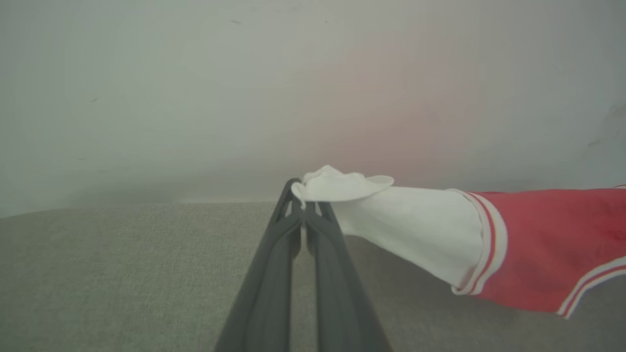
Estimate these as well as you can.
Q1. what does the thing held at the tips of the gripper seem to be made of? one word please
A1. fabric

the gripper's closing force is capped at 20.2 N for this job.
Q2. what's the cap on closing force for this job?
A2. the closing force is capped at 20.2 N.

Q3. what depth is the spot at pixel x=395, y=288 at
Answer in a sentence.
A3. The range from the camera to the spot at pixel x=395, y=288 is 200mm.

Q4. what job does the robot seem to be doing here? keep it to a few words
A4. picking up or handling clothing

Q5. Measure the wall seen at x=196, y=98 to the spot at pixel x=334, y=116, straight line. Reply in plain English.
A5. Straight-line distance, the wall seen at x=196, y=98 to the spot at pixel x=334, y=116: 192mm.

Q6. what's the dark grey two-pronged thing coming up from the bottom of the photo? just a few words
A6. the gripper's fingers

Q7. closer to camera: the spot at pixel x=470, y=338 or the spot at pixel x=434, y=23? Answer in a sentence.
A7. Between the spot at pixel x=470, y=338 and the spot at pixel x=434, y=23, the lens is nearest to the spot at pixel x=470, y=338.

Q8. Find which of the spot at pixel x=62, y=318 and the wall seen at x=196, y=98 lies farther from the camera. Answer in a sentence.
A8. For the spot at pixel x=62, y=318 versus the wall seen at x=196, y=98, the deeper object is the wall seen at x=196, y=98.

